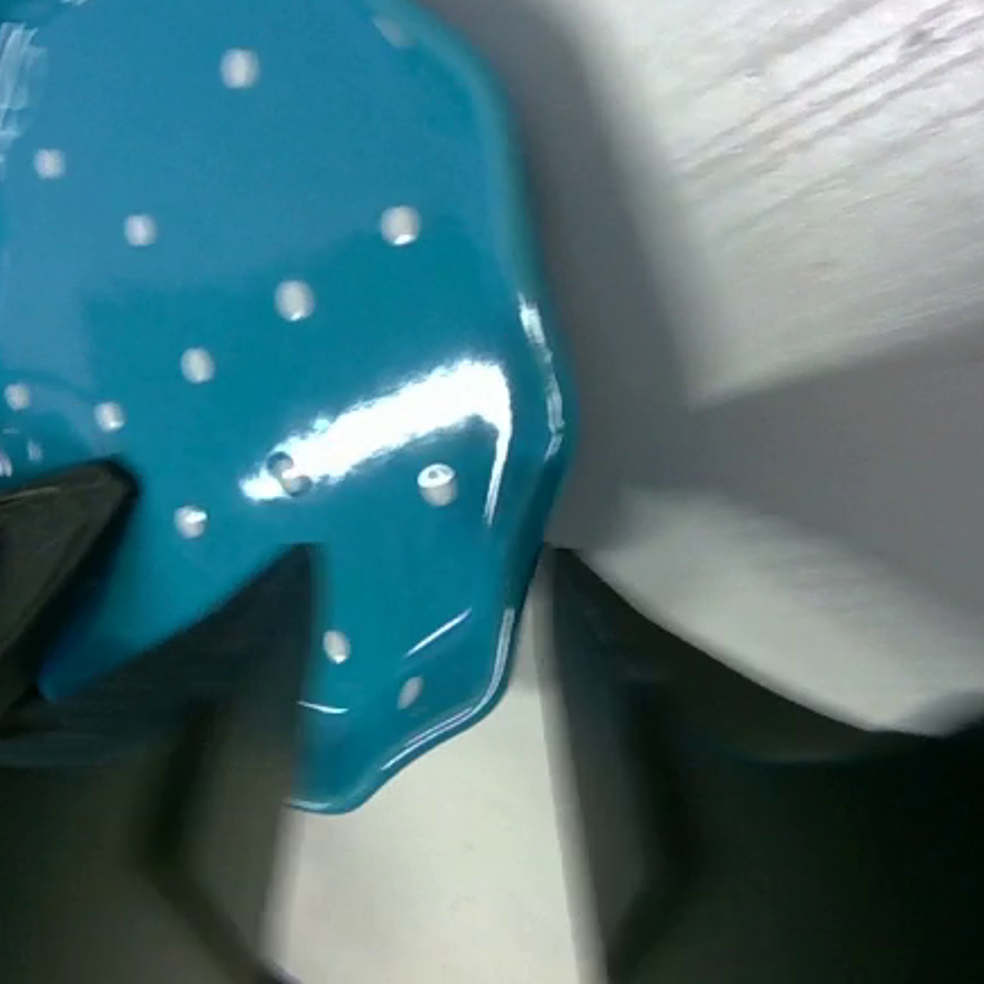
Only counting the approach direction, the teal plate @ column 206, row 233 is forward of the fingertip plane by 0.071 metres.
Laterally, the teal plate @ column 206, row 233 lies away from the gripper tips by 0.047 metres left.
